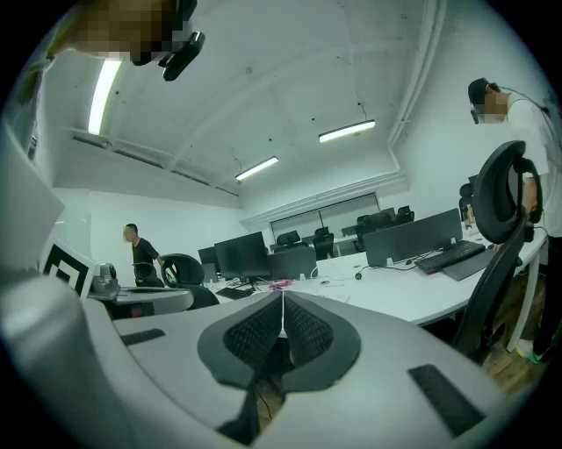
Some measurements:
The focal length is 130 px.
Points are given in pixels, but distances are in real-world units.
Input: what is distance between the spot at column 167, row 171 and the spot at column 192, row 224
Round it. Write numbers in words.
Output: one hundred fifty-four centimetres
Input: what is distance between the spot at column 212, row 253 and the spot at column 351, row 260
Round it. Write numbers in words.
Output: one hundred sixty-nine centimetres
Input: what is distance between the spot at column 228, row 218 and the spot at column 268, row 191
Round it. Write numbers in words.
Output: one hundred sixty-one centimetres
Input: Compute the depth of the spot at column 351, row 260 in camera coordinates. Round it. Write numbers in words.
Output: one hundred eighteen centimetres
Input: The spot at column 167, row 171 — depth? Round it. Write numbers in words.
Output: two hundred sixty centimetres
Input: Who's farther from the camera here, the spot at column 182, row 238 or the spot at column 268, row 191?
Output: the spot at column 268, row 191
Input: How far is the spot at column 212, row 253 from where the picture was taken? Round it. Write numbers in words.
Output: one hundred sixty-seven centimetres
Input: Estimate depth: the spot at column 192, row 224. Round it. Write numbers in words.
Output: three hundred one centimetres
